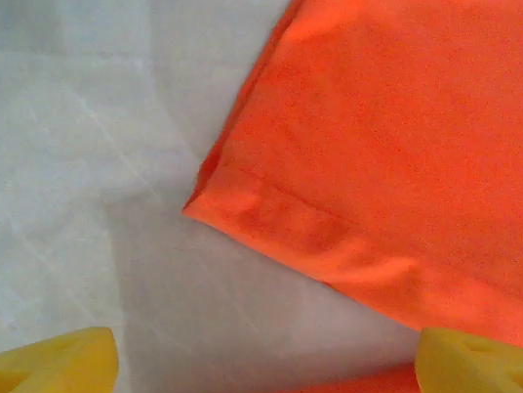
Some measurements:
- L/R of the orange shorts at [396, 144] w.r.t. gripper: Right.
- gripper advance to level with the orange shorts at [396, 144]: 7.7 centimeters.
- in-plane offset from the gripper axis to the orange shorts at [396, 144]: Right by 5.2 centimeters / up by 2.7 centimeters.
